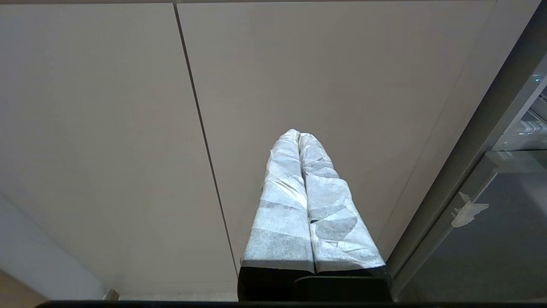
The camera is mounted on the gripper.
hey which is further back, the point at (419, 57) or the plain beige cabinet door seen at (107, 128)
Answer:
plain beige cabinet door seen at (107, 128)
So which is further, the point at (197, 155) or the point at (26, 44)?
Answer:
point at (197, 155)
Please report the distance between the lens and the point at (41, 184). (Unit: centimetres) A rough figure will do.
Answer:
59
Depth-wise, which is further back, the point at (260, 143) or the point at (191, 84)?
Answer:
point at (260, 143)
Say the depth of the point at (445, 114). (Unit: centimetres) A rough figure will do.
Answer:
47
